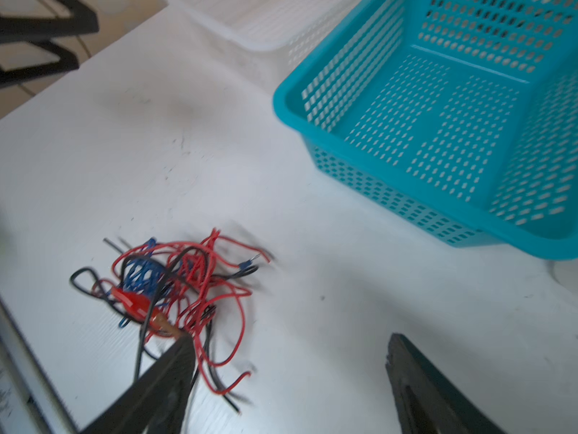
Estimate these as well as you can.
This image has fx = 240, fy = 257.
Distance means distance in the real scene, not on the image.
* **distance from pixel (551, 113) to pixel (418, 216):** 19 cm
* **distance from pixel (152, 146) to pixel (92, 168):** 9 cm
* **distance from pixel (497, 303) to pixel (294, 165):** 27 cm
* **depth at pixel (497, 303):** 25 cm
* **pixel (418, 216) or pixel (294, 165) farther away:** pixel (294, 165)
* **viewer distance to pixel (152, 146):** 37 cm
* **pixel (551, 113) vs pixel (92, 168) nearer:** pixel (551, 113)
